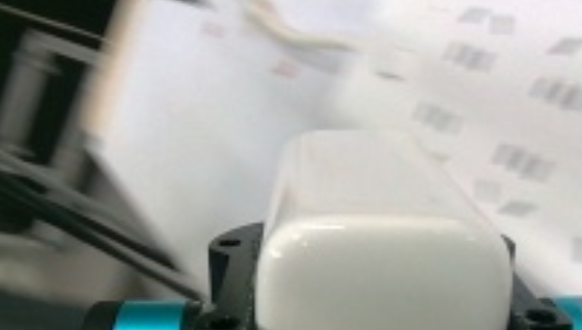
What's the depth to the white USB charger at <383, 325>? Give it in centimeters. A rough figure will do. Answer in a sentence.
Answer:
The distance from the camera to the white USB charger at <383, 325> is 8 centimeters.
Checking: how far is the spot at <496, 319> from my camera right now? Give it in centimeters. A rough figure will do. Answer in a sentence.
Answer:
The distance between the lens and the spot at <496, 319> is 8 centimeters.
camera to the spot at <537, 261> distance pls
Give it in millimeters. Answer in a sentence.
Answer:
The distance between the lens and the spot at <537, 261> is 199 millimeters.
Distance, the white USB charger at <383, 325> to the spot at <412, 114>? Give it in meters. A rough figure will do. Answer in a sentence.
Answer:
From the white USB charger at <383, 325> to the spot at <412, 114> it is 0.19 meters.
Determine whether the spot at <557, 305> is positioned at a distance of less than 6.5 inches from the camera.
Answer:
Yes
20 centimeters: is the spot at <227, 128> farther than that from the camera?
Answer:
Yes
